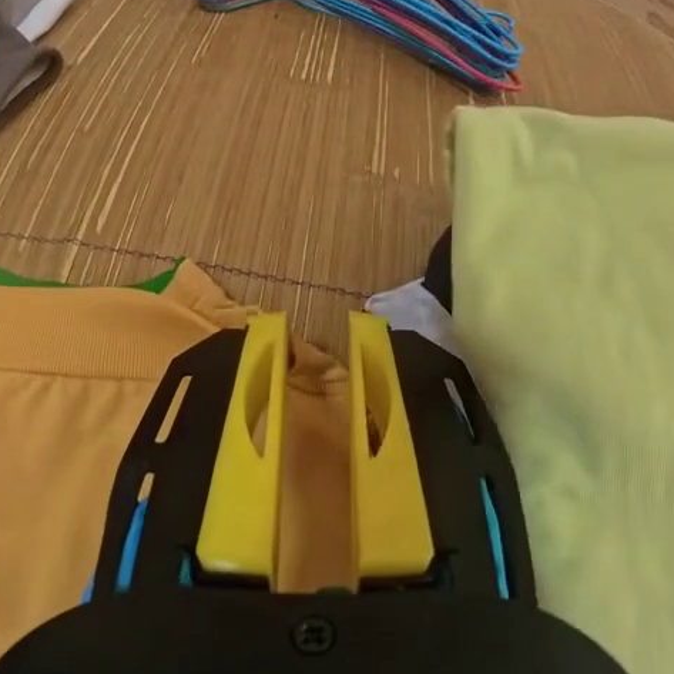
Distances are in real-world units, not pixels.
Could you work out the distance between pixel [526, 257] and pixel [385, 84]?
About 33.9 cm
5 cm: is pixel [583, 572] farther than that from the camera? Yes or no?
Yes
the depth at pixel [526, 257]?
About 11.6 cm
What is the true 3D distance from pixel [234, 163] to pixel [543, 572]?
About 33.3 cm
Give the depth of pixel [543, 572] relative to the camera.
About 10.2 cm
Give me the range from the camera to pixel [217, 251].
About 28.4 cm
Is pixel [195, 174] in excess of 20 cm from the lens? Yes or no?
Yes
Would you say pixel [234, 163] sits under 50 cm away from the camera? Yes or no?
Yes
